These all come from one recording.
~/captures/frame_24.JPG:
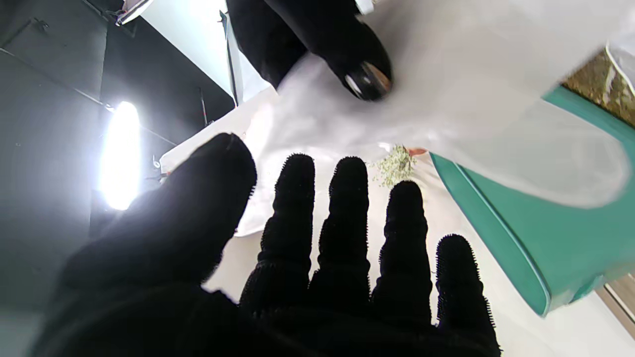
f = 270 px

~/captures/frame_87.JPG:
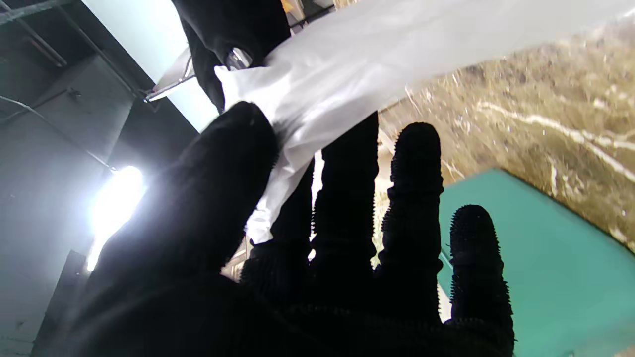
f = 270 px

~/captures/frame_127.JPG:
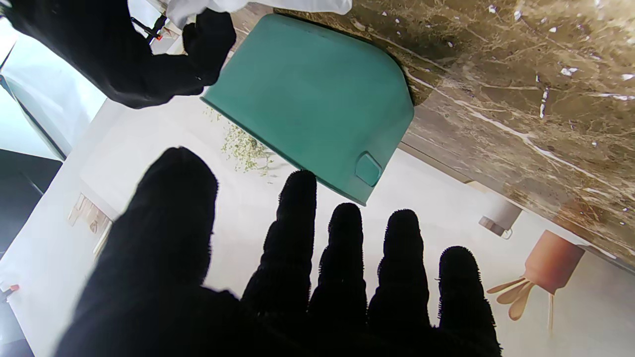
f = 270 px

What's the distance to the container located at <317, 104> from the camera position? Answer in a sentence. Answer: Judging by eye, the container located at <317, 104> is 0.27m from the camera.
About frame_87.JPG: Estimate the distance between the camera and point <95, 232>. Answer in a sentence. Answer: Point <95, 232> is at a depth of 2.39m.
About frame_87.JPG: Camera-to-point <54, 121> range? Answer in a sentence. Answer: Seen from the camera, point <54, 121> lies at a depth of 2.43m.
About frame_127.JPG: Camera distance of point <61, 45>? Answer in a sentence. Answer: The distance between the camera and point <61, 45> comes out to 0.16m.
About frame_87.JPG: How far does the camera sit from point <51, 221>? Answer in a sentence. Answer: From the lens, point <51, 221> is about 2.15m away.
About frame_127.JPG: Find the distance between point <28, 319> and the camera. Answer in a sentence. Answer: The distance from the camera to point <28, 319> is 0.83m.
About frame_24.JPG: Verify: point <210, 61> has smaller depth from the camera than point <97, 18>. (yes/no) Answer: Yes
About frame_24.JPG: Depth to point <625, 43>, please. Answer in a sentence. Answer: Point <625, 43> appears at a camera distance of 0.20m.
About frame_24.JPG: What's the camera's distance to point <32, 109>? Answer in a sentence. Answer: In camera coordinates, point <32, 109> has a depth of 2.13m.
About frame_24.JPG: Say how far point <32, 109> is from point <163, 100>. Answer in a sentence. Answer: Point <32, 109> and point <163, 100> are 1.09m apart.
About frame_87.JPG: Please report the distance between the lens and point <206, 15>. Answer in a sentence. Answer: The depth of point <206, 15> is 0.14m.
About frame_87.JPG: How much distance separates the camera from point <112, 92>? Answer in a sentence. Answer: In camera coordinates, point <112, 92> has a depth of 3.00m.
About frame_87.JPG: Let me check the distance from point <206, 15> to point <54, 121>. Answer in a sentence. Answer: The distance of point <206, 15> from point <54, 121> is about 3.33m.
